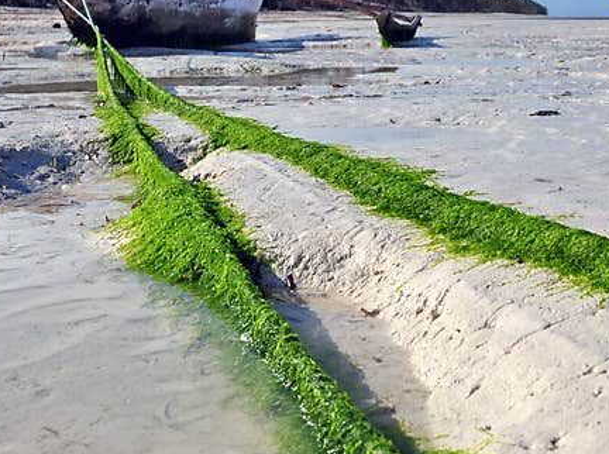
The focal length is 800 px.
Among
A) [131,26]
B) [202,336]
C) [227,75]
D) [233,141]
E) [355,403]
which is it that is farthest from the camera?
[131,26]

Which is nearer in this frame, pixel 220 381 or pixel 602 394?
pixel 602 394

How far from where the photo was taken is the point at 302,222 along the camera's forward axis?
4400mm

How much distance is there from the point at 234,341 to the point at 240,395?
0.47 meters

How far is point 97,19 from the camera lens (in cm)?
1776

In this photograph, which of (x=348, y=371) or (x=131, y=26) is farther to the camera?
(x=131, y=26)

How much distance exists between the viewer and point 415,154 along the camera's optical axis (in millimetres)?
5877

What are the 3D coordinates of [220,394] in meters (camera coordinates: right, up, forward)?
(-0.29, -0.59, 2.83)

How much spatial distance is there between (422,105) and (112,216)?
4.68 metres

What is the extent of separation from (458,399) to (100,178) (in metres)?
4.26

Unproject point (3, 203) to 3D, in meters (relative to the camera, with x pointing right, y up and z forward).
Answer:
(-1.99, 0.15, 5.46)

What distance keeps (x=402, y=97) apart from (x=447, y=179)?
4.88 metres

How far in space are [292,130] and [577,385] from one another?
16.9 feet

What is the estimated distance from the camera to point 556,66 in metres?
14.7

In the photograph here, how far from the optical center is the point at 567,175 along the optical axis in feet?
16.2

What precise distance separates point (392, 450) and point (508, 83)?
32.3ft

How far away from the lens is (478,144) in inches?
246

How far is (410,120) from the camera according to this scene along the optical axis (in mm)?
7680

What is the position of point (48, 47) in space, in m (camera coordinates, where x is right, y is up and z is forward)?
(-5.54, 3.90, 17.97)

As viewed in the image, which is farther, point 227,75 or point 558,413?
point 227,75

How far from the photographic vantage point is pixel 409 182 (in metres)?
4.67

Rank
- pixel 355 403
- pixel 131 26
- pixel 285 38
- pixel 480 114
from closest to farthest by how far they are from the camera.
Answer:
pixel 355 403 → pixel 480 114 → pixel 131 26 → pixel 285 38

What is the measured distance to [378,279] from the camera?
147 inches
